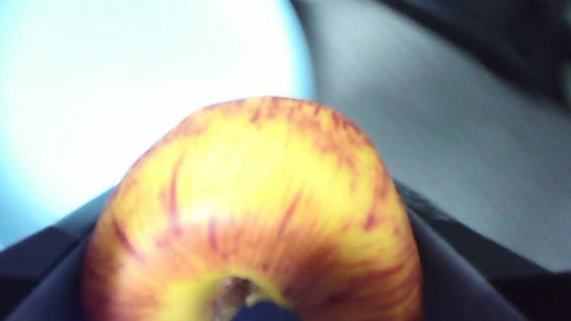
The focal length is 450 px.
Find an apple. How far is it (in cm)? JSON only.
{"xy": [264, 200], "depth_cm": 7.4}
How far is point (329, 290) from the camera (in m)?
0.07
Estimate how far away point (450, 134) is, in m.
0.23
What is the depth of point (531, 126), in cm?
22.5
